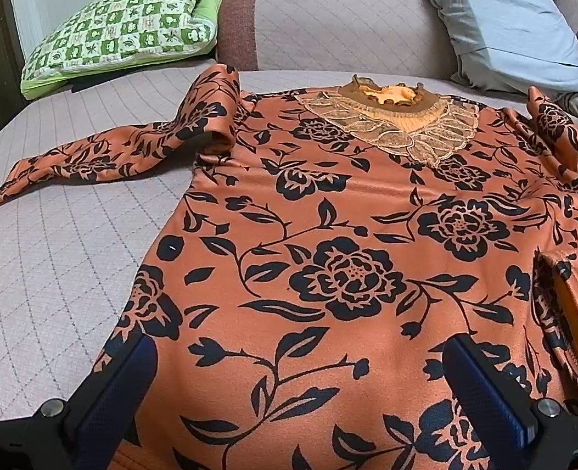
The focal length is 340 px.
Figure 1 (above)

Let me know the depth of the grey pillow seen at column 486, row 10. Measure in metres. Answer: Approx. 0.483 m
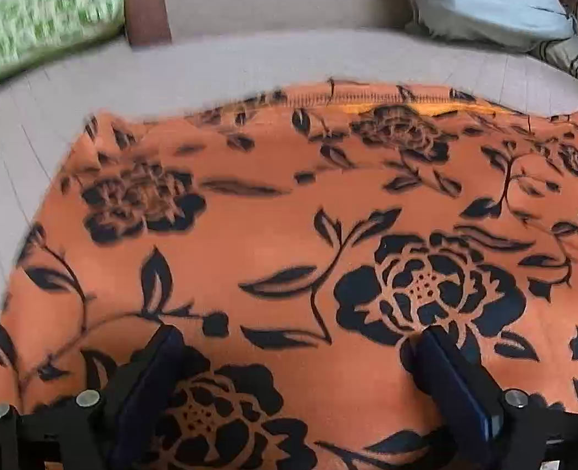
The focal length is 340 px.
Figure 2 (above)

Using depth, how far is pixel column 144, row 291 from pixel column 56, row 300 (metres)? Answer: Approx. 0.049 m
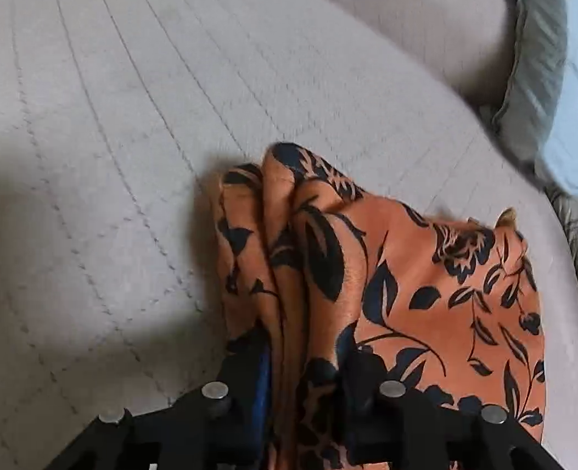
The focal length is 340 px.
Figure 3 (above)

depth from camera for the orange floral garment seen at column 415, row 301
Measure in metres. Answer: Approx. 0.146 m
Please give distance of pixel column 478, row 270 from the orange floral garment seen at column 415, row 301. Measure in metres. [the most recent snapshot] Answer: Approx. 0.061 m
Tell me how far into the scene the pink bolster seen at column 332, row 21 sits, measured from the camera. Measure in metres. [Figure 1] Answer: Approx. 0.636 m
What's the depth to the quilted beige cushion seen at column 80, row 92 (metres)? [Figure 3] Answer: Approx. 0.139 m
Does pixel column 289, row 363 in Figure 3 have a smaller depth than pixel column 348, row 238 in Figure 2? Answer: Yes
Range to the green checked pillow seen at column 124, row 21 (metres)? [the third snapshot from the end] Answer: Approx. 0.586 m
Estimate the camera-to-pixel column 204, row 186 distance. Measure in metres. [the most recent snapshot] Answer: Approx. 0.162 m
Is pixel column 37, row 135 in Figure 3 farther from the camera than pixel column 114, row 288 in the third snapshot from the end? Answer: No
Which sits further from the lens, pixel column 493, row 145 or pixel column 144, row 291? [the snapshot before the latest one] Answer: Pixel column 493, row 145
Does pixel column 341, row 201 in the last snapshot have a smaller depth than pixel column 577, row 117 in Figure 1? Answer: Yes
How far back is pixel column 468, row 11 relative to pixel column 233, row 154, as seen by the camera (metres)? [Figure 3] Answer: Approx. 0.206 m
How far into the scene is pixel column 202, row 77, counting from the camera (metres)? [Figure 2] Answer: Approx. 0.364 m
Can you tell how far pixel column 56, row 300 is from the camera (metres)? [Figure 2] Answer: Approx. 0.134 m
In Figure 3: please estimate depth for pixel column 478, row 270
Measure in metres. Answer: Approx. 0.175 m
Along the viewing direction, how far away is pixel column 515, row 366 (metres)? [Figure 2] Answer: Approx. 0.102 m
